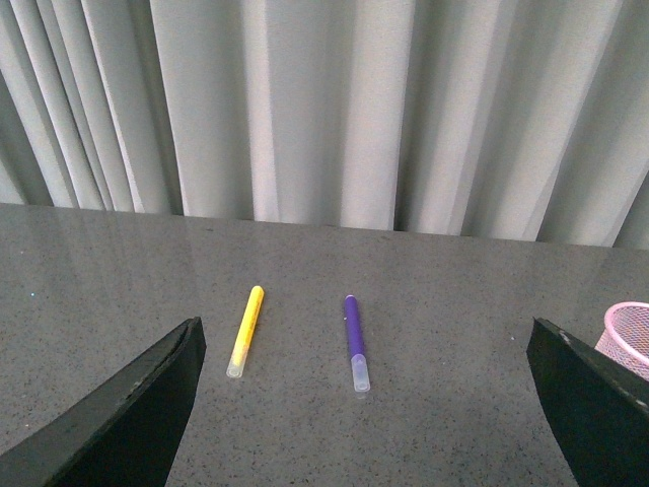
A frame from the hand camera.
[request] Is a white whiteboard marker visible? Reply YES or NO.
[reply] NO.
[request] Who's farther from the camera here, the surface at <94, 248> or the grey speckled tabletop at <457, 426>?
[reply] The surface at <94, 248> is further away.
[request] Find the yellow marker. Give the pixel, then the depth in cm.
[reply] <245, 329>, 44cm
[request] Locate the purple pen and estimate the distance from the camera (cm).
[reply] <354, 339>, 44cm
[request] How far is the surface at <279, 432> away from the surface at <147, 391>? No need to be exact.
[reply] I get 30cm.
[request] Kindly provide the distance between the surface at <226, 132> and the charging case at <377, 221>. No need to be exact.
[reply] I can't tell, because I don't see any charging case.
